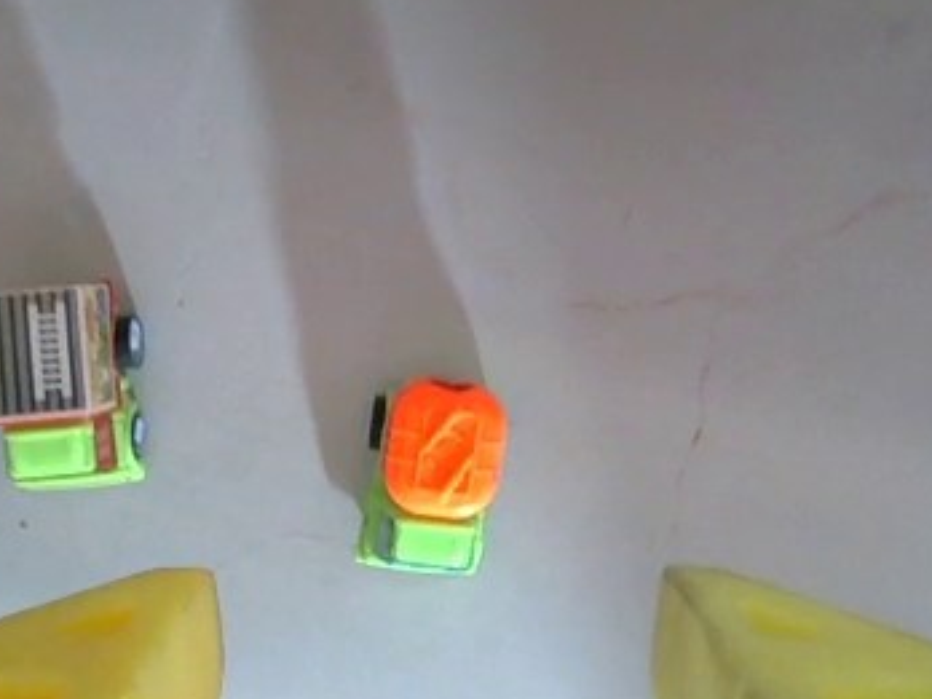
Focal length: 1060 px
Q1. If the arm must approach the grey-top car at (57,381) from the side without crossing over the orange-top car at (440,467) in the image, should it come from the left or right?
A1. left

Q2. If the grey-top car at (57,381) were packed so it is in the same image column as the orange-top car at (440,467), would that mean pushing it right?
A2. yes

